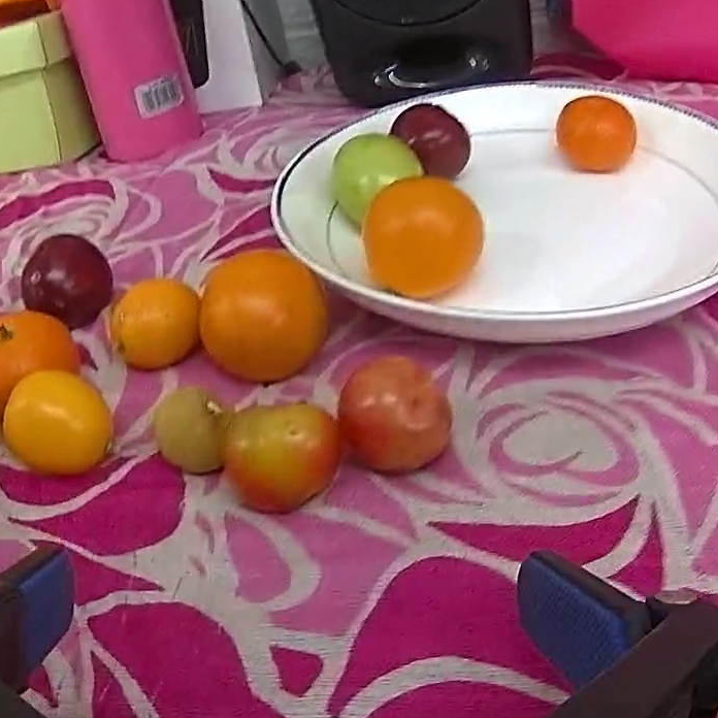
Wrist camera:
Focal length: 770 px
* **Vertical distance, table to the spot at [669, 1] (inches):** 2.4
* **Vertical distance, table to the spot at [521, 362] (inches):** 0.0
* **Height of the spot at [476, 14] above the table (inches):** 2.1
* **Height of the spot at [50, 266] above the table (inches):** 0.9
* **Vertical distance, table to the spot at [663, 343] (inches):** 0.0
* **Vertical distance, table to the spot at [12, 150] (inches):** 0.6
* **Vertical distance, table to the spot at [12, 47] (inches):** 3.2
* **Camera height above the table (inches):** 6.0
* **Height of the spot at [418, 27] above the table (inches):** 1.9
